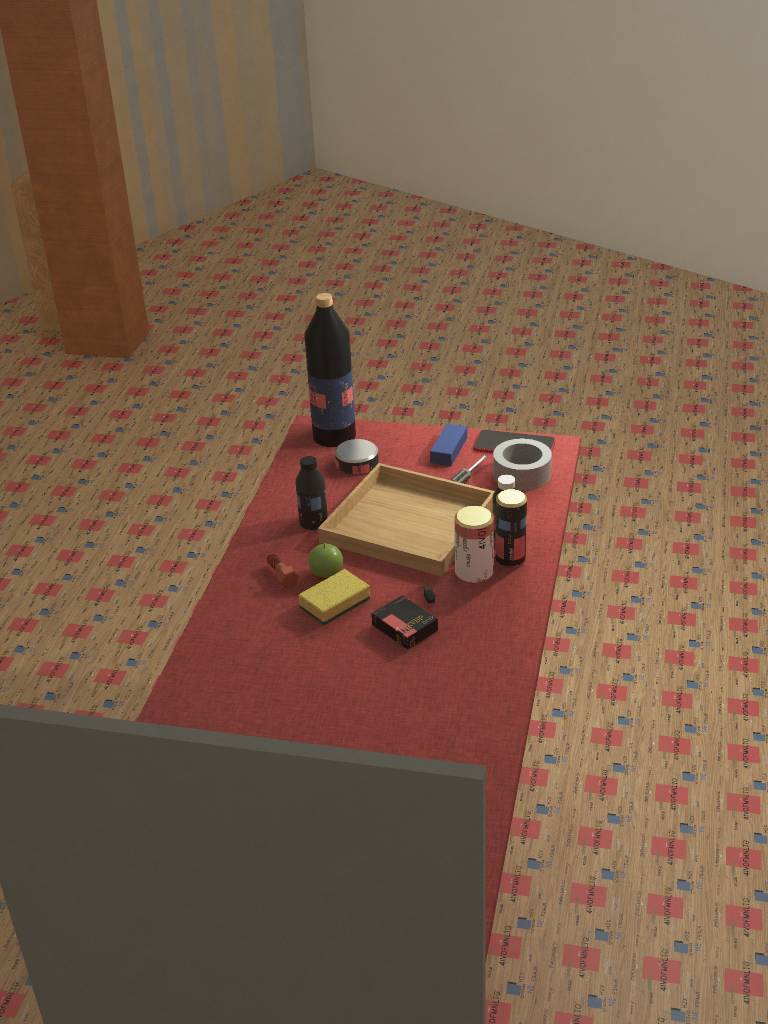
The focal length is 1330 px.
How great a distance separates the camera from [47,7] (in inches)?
158.54

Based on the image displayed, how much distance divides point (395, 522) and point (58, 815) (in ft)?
3.363

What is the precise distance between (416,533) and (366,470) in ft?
0.742

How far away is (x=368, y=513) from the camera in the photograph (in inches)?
97.43

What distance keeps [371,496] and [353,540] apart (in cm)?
17.6

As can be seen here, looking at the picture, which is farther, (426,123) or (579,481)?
(426,123)

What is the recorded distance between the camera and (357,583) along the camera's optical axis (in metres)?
2.258

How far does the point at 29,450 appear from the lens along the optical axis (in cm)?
421.0

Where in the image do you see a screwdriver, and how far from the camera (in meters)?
[466, 473], 2.540 meters

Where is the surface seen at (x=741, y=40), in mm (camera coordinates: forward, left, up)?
(4528, -1216, 1604)

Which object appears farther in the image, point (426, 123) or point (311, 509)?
point (426, 123)

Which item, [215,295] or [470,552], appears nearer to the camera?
[470,552]

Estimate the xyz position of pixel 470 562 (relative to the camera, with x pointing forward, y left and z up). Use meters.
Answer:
(2.264, -0.147, -0.086)

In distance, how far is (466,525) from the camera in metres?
2.227

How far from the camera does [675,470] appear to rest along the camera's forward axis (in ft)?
12.995

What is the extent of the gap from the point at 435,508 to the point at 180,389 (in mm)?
2200

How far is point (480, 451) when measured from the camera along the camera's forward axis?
2.638 metres

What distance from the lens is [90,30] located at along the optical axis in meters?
4.159
